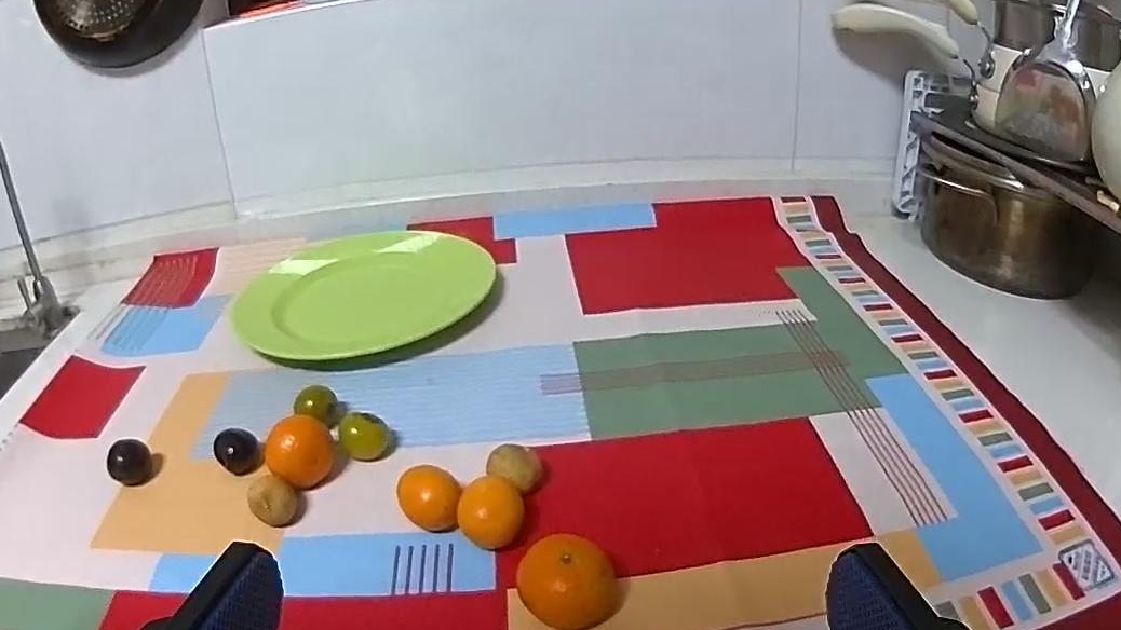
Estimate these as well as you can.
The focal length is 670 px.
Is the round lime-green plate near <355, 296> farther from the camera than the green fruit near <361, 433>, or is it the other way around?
the round lime-green plate

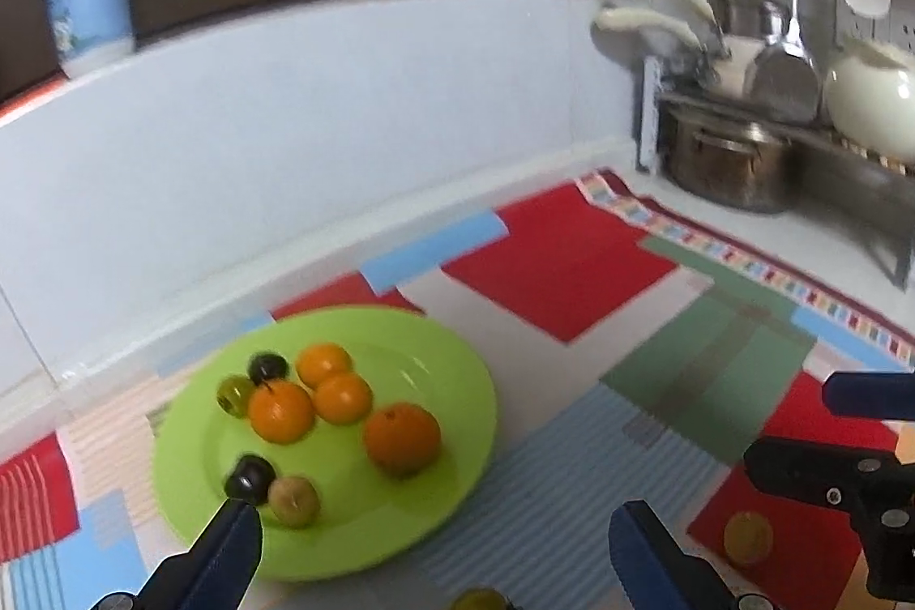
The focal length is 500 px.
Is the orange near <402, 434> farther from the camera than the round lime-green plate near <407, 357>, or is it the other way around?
the round lime-green plate

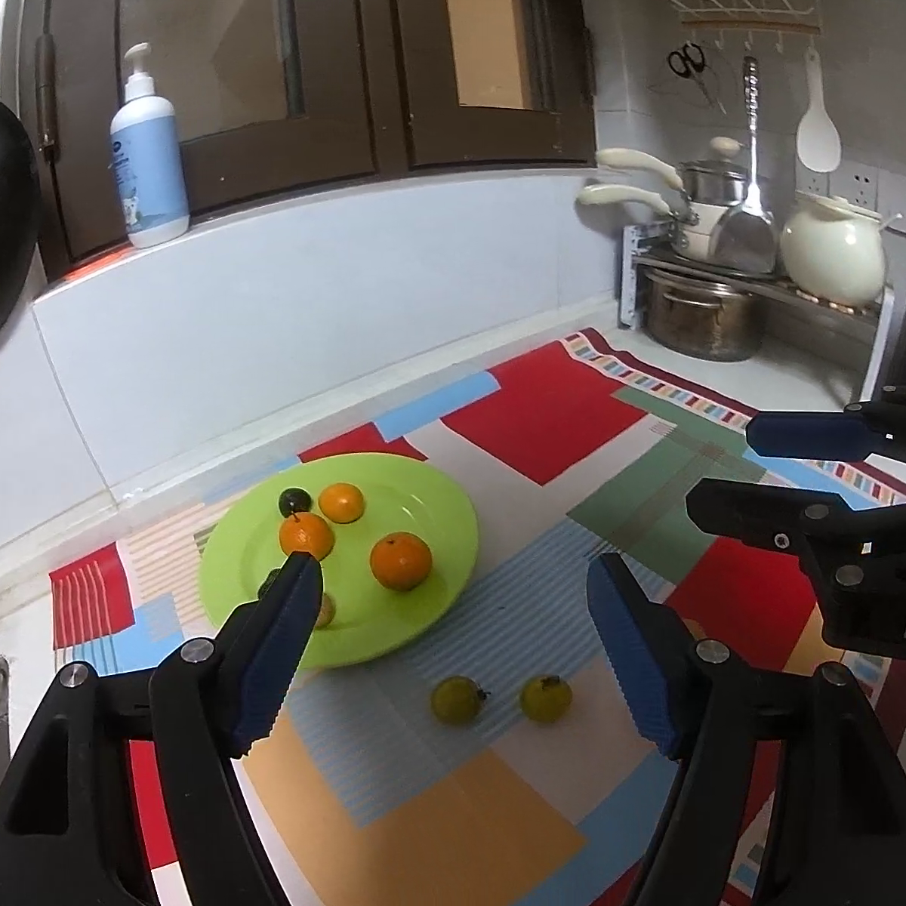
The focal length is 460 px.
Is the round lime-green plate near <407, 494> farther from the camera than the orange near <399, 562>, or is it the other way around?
the round lime-green plate

